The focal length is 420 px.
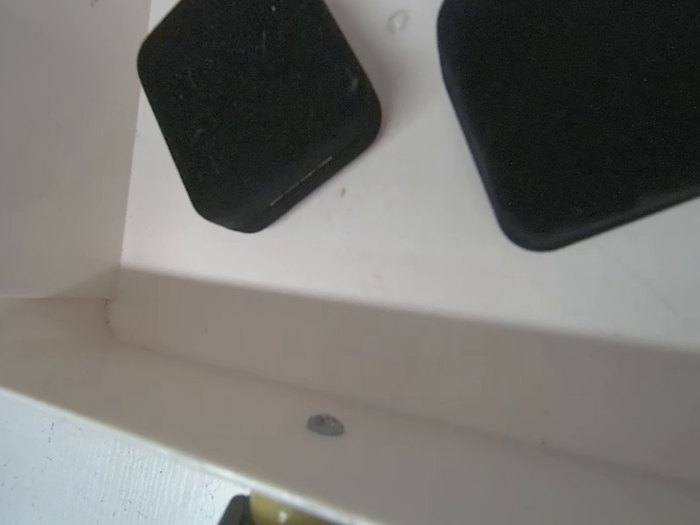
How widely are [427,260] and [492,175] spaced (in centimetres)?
2.8

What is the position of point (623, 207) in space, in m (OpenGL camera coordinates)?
(0.052, 0.010, -0.090)

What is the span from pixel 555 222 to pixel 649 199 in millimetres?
16

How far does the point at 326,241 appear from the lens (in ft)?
0.401

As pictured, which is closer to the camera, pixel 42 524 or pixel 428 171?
pixel 428 171

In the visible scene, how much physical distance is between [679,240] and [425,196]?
5.4 centimetres

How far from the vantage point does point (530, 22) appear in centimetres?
9.8

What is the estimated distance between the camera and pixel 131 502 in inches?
7.95

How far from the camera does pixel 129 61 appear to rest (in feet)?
0.449

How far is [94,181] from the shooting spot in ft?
0.416

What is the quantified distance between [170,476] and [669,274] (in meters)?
0.212

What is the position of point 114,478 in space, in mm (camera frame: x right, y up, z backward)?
(-127, -109, -206)

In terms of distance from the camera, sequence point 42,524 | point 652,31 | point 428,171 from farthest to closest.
point 42,524
point 428,171
point 652,31

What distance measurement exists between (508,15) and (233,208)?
78 mm

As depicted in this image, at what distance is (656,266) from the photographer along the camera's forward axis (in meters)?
0.102

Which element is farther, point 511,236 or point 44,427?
point 44,427

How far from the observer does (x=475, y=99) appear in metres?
0.099

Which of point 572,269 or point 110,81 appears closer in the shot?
point 572,269

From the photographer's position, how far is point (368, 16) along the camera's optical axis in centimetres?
12.5

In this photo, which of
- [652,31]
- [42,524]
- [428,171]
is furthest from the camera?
[42,524]

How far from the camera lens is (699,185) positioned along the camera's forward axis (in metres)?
0.088

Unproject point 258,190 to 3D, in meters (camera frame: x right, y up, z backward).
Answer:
(-0.025, 0.018, -0.111)

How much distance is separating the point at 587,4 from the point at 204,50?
0.094 m
